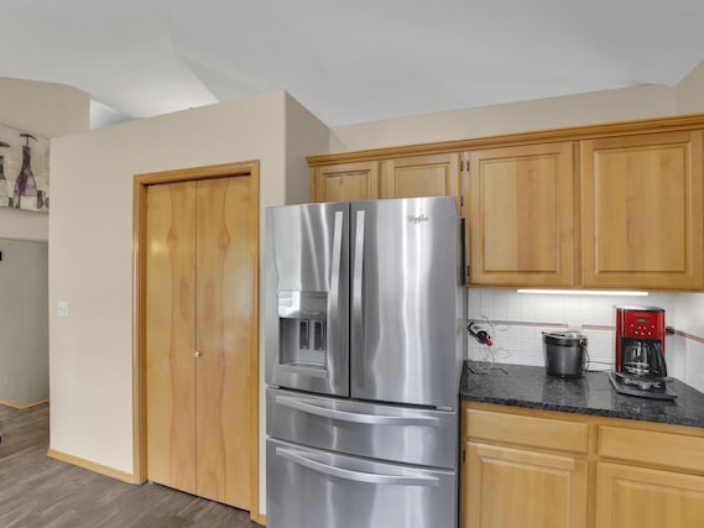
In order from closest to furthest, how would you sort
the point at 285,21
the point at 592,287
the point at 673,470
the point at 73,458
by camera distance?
the point at 673,470 < the point at 592,287 < the point at 285,21 < the point at 73,458

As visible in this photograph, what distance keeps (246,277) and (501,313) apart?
5.28ft

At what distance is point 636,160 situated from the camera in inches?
74.6

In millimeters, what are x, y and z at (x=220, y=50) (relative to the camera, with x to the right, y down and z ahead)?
(-1026, -1669, 2933)

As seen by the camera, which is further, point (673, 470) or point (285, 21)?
point (285, 21)

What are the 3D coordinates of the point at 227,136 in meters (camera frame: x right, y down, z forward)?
(-0.79, -0.80, 2.36)

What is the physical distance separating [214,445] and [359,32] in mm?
2678

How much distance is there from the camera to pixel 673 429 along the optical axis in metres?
1.56

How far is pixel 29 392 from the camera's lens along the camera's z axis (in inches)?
195

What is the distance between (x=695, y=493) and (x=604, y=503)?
1.05 feet

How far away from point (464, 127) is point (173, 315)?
93.6 inches

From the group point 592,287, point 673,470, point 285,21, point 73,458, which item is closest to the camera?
point 673,470

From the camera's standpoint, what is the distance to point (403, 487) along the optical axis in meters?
1.70

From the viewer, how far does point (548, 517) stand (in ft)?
5.56

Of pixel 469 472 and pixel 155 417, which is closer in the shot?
pixel 469 472

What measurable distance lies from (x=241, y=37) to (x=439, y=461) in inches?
114

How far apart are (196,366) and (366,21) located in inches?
91.4

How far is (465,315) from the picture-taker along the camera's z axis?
93.8 inches

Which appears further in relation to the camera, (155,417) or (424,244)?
(155,417)

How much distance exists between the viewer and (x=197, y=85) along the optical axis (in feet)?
13.9

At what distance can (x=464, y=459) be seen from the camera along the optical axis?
1.81m

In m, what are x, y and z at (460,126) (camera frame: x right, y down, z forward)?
(0.75, -0.96, 2.68)

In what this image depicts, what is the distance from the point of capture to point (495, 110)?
2.60 metres
